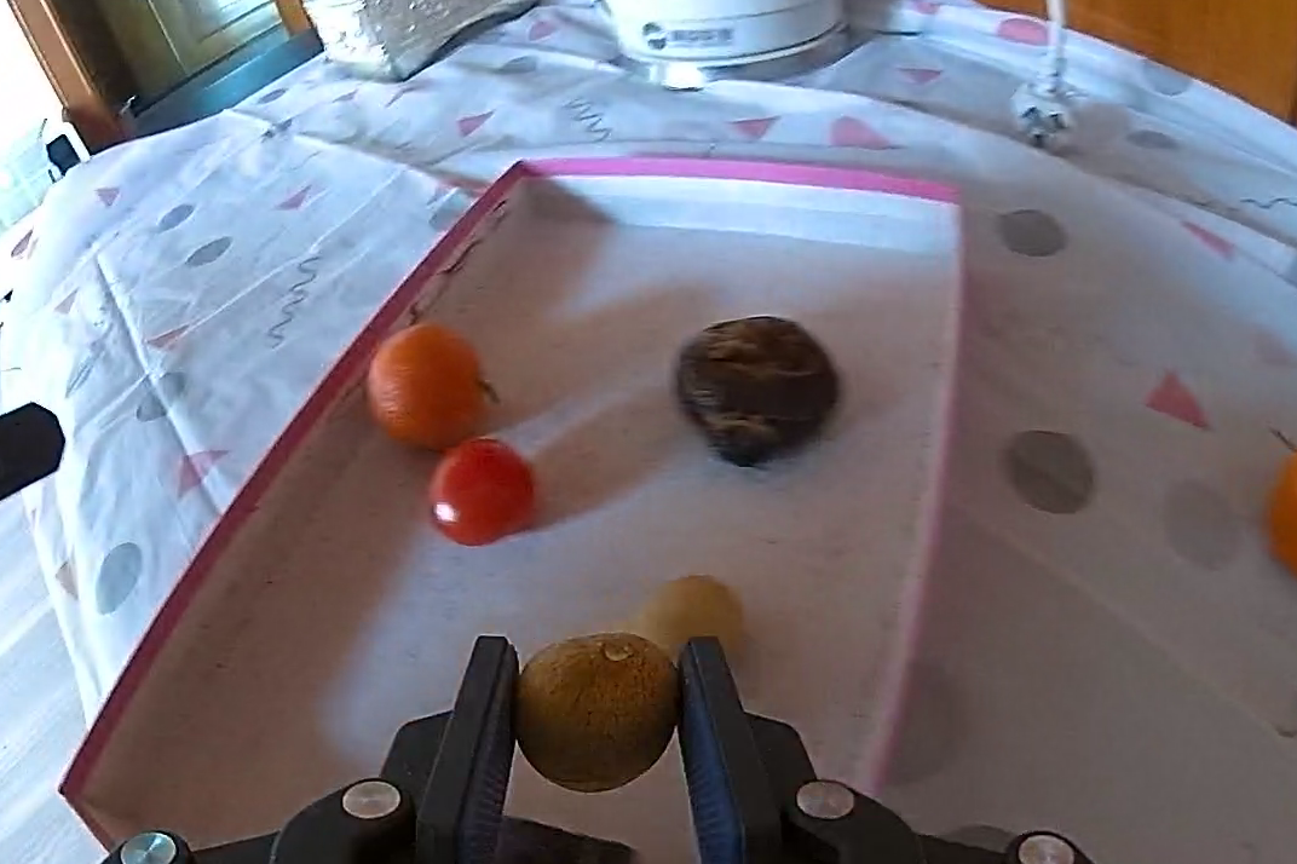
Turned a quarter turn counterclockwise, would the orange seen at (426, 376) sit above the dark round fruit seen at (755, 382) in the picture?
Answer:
No
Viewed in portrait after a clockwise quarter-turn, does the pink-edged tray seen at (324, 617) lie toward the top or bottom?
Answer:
Top
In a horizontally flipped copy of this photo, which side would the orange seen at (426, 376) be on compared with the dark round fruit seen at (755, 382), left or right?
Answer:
Right
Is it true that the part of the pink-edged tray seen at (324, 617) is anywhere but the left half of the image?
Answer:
No
